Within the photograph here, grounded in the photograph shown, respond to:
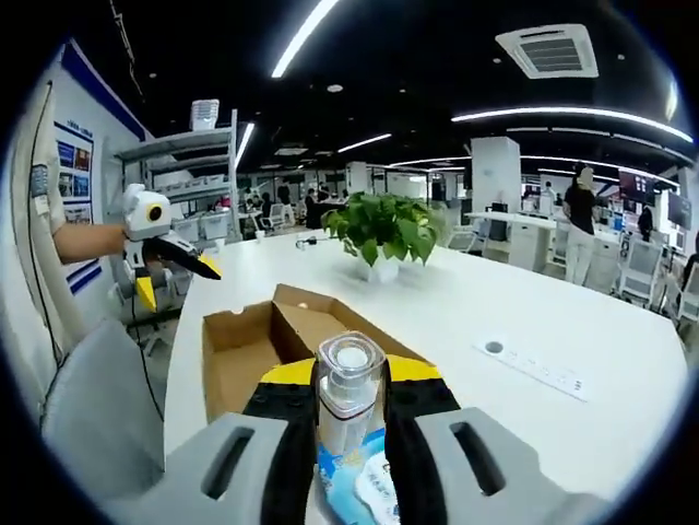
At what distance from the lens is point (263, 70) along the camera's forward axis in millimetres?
1954

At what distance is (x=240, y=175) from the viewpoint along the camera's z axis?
5.46 m

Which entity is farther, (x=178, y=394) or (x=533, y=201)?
(x=533, y=201)

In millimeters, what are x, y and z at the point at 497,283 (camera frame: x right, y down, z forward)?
(495, 87, 661)

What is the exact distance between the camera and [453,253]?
1.04 metres

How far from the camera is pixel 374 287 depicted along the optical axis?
72.0cm

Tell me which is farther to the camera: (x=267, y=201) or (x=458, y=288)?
(x=267, y=201)

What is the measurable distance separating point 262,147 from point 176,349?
19.132ft

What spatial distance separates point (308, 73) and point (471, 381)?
3.31 m

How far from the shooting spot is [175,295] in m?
1.48

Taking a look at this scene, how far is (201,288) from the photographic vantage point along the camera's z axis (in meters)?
0.74

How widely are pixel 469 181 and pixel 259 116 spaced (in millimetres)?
5030

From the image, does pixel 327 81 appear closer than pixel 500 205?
Yes

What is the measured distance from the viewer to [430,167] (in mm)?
5318

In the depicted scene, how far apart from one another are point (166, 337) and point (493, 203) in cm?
571.8

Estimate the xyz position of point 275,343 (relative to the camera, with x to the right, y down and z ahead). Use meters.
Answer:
(-0.156, 0.179, 0.438)

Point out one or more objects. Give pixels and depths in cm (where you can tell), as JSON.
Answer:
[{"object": "box", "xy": [262, 345], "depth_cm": 43.4}, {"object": "bottle", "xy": [347, 410], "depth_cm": 9.5}, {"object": "wipes pack", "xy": [366, 492]}]

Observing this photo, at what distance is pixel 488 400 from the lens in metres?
0.26
